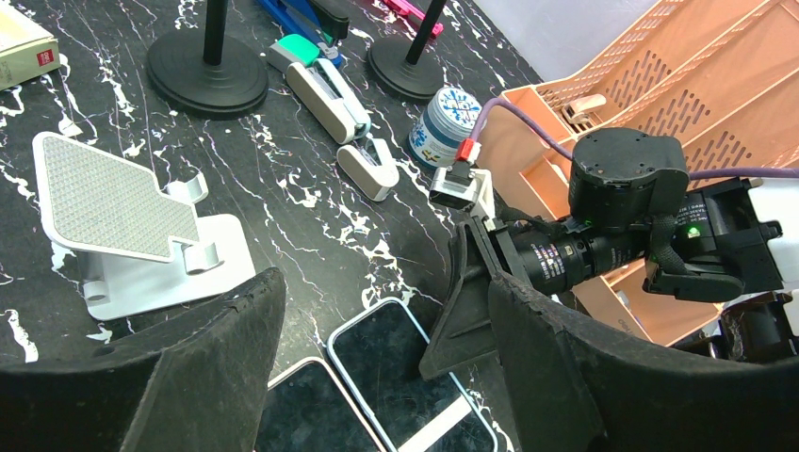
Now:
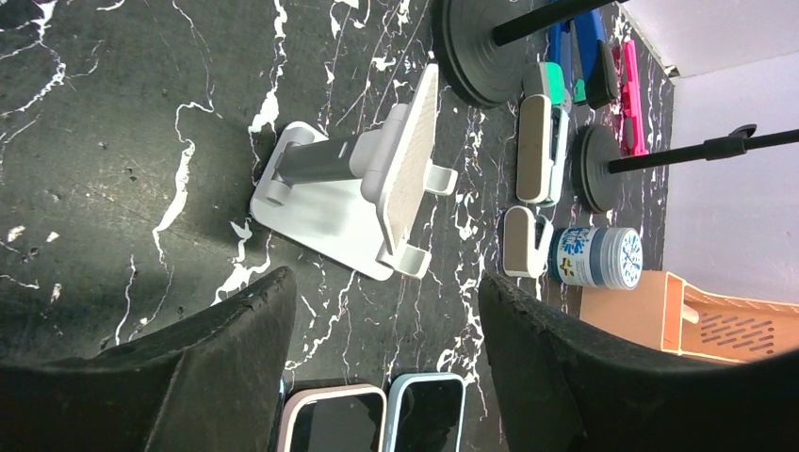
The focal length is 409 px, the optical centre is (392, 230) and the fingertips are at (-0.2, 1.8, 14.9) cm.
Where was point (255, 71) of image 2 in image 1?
[28, 230]
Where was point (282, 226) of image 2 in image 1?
[129, 309]
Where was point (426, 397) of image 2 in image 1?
[361, 336]
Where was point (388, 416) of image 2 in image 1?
[336, 370]
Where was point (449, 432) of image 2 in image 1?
[413, 343]
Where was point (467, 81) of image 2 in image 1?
[217, 106]
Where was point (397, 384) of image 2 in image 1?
[330, 342]
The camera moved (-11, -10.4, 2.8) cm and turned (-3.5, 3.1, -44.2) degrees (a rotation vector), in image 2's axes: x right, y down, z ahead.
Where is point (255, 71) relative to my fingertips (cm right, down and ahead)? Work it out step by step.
In image 1: (28, 230)
Lens distortion: small
Corrected for the turn = (28, 230) rotated by (3.5, -3.1, 44.2) degrees = (101, -74)
Parallax in x = 101 - 255 = -154 px
Pixels from centre = 101 - 392 = -291 px
Depth = (focal length * move right - pixels from centre * move ahead) / parallax = (409 * (-11) - (-291) * 2.8) / (-154) = (-4499 - (-814.8)) / (-154) = -3684.2 / (-154) = 23.9 cm
Right of the camera = (x - centre x) * depth / focal length = (255 - 392) * 23.9 / 409 = -8.0 cm
Down from the camera = (y - centre y) * depth / focal length = (71 - 230) * 23.9 / 409 = -9.3 cm
Offset = (right, down, depth) - fingertips = (-8.0, -9.3, 23.9) - (-0.2, 1.8, 14.9) = (-7.8, -11.1, 9.0) cm
Between the fingers? no
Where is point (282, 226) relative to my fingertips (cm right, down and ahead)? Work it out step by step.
In image 1: (129, 309)
Lens distortion: small
Corrected for the turn = (129, 309) rotated by (3.5, -3.1, 44.2) degrees = (127, 66)
Parallax in y = 66 - 226 = -160 px
Pixels from centre = 66 - 230 = -164 px
Depth = (focal length * move down - pixels from centre * move ahead) / parallax = (409 * (-10.4) - (-164) * 2.8) / (-160) = (-4253.6 - (-459.2)) / (-160) = -3794.4 / (-160) = 23.7 cm
Right of the camera = (x - centre x) * depth / focal length = (282 - 392) * 23.7 / 409 = -6.4 cm
Down from the camera = (y - centre y) * depth / focal length = (226 - 230) * 23.7 / 409 = -0.2 cm
Offset = (right, down, depth) - fingertips = (-6.4, -0.2, 23.7) - (-0.2, 1.8, 14.9) = (-6.2, -2.0, 8.8) cm
Between the fingers? no
